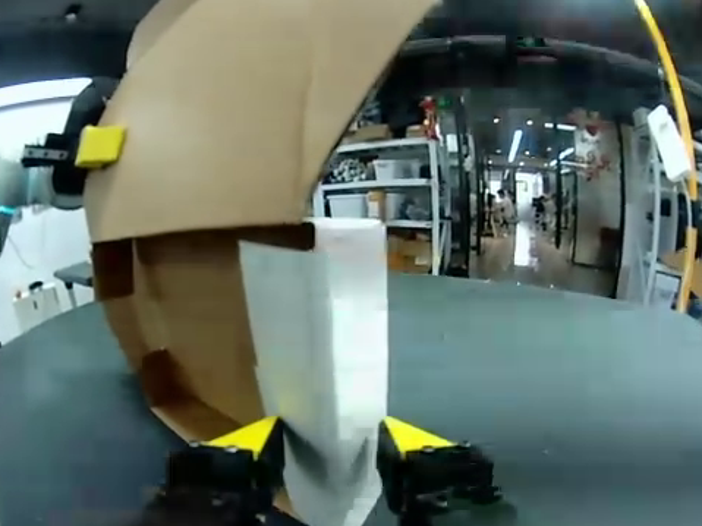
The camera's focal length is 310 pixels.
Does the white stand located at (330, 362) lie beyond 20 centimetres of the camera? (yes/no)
no

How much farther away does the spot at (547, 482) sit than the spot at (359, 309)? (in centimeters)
approximately 2.9 centimetres

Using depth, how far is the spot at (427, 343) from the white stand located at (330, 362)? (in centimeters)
approximately 25.1 centimetres

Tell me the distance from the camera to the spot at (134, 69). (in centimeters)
approximately 13.8 centimetres

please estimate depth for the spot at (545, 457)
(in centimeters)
approximately 13.8 centimetres

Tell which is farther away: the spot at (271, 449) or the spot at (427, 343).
the spot at (427, 343)

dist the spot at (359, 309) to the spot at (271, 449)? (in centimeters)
approximately 5.8 centimetres

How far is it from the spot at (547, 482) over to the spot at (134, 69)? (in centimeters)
approximately 37.0 centimetres

